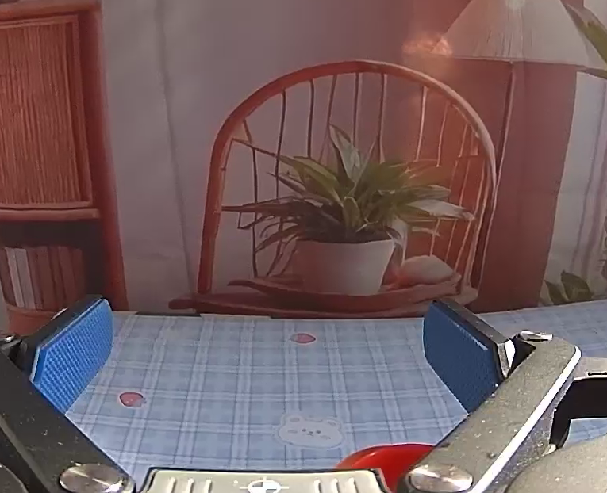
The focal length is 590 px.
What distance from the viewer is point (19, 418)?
7.1 centimetres

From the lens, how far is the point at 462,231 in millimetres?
789

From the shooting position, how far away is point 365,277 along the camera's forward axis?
2.611 ft

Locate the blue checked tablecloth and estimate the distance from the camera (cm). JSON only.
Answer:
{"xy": [277, 373], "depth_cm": 61.3}

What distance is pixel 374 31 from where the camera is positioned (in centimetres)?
65.5

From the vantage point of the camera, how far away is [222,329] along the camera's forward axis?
68.6cm

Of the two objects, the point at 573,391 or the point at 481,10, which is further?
the point at 481,10

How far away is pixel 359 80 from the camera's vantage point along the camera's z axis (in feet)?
2.233

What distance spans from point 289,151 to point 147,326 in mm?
271

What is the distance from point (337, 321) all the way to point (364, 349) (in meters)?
0.066

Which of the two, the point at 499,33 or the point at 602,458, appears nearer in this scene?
the point at 602,458

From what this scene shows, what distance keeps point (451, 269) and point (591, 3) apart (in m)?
0.411

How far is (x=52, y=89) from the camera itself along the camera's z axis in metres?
0.649

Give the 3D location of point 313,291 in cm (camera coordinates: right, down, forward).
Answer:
(1.3, 6.1, 79.8)

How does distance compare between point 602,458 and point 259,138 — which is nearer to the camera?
point 602,458

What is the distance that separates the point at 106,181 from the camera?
27.79 inches

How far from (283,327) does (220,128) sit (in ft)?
0.815

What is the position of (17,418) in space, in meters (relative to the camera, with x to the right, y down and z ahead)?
(-0.038, 0.025, 0.071)
